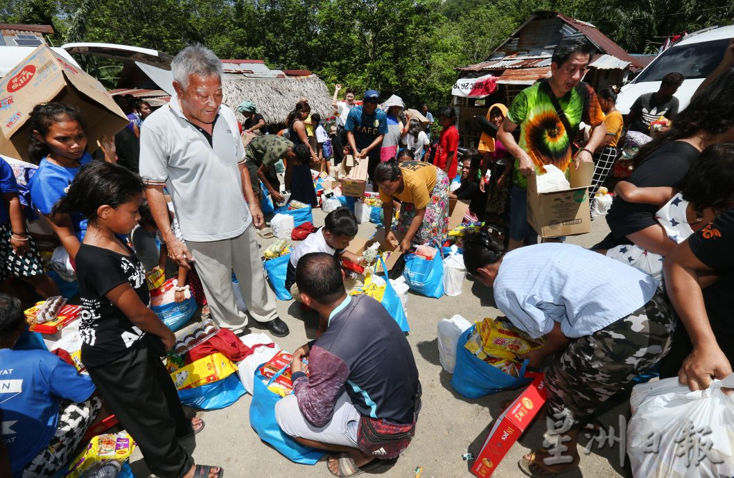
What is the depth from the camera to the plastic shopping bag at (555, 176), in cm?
277.0
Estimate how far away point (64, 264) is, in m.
3.420
